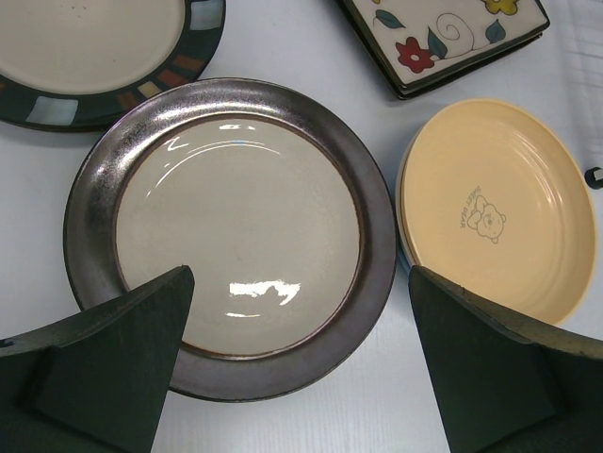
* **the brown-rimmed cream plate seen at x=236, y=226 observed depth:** 10.6 in
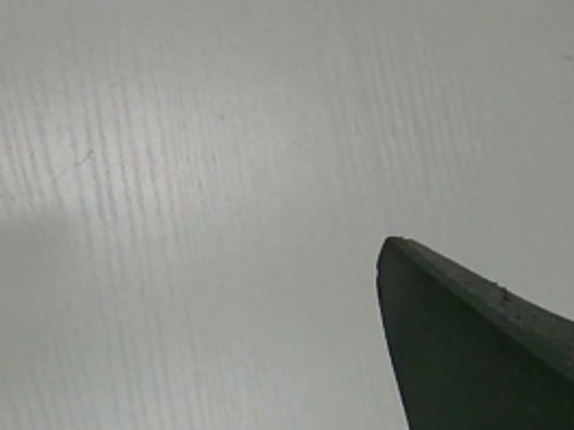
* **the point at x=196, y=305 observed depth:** 11.3 in
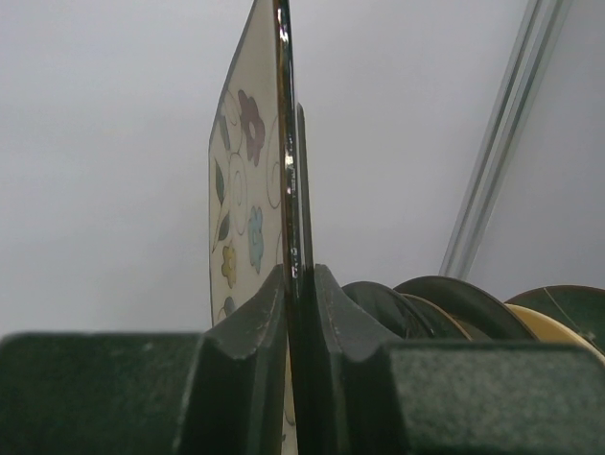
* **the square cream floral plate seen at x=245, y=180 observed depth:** 7.9 in
